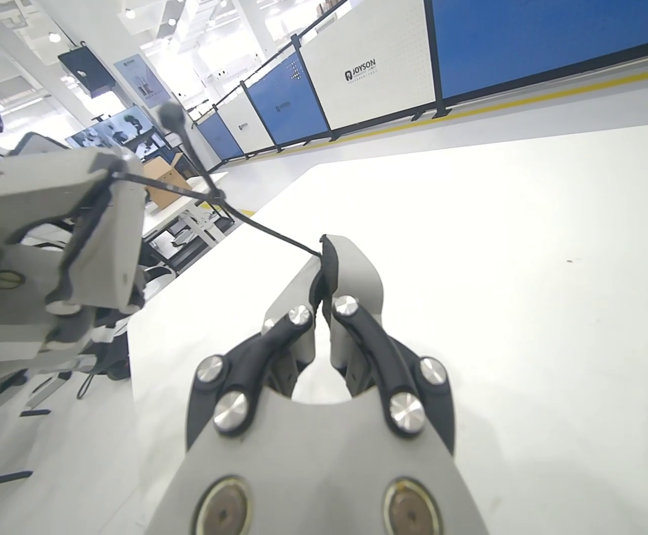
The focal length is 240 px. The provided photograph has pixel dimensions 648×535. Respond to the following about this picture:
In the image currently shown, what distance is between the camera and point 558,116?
1393 millimetres

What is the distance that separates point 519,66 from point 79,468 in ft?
11.812

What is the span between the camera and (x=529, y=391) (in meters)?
0.146

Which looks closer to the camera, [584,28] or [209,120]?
[584,28]

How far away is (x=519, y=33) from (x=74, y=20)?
567.8cm

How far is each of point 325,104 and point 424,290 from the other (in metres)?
3.163

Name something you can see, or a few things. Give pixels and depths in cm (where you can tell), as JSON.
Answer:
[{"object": "zip tie", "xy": [262, 226]}, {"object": "table", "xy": [480, 243], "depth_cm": 23.8}]

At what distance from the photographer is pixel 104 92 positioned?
377.5 centimetres

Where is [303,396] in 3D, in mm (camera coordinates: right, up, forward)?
(-22, -125, 200)

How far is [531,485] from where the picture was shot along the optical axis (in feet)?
0.391

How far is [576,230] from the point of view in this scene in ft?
0.673

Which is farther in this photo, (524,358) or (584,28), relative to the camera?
(584,28)

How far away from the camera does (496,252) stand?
0.734 feet

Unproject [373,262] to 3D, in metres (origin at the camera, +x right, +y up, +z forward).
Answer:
(0.058, -0.008, 0.284)

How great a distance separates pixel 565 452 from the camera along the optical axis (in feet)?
0.401

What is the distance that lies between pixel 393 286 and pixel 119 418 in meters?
1.802

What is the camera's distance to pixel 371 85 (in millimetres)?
2325

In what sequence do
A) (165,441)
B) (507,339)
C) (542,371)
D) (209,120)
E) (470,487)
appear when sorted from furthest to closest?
(209,120)
(165,441)
(507,339)
(542,371)
(470,487)
